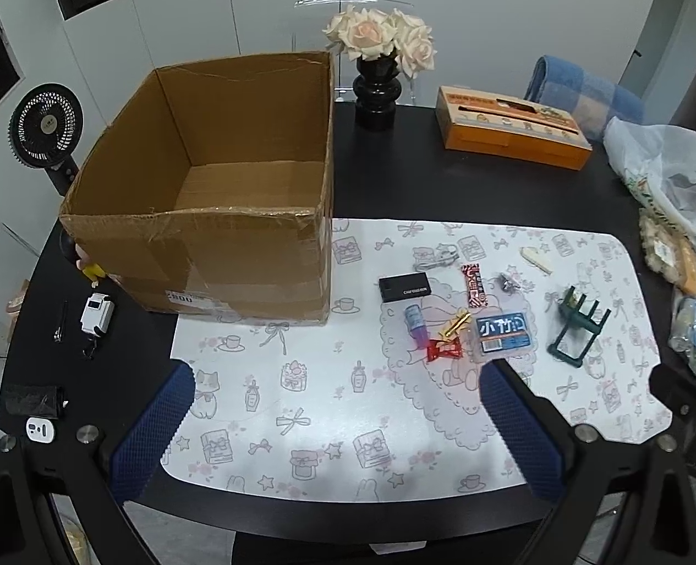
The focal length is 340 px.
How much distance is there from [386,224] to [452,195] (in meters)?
0.132

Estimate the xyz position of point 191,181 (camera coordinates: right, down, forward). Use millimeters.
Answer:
(-264, -168, 510)

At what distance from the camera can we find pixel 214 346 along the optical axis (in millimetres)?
399

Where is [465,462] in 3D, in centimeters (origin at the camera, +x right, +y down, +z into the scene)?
(13.8, 21.2, 34.0)

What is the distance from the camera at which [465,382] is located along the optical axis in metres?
0.385

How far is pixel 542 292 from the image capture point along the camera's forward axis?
0.442 m

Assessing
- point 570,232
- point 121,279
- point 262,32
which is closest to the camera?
point 121,279

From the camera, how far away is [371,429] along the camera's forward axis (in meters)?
0.359

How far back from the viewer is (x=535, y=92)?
72.9 cm

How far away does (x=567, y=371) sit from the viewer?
387 millimetres

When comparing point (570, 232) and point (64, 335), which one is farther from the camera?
point (570, 232)

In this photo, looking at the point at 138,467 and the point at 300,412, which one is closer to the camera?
the point at 138,467

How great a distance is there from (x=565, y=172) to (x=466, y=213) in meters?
0.297

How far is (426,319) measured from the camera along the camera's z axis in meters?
0.423

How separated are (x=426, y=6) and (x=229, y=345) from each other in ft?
4.212

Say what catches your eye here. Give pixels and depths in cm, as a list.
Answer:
- box (219,185): 50.4 cm

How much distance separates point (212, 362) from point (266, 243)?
21.5 cm

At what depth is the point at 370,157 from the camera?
0.557 m
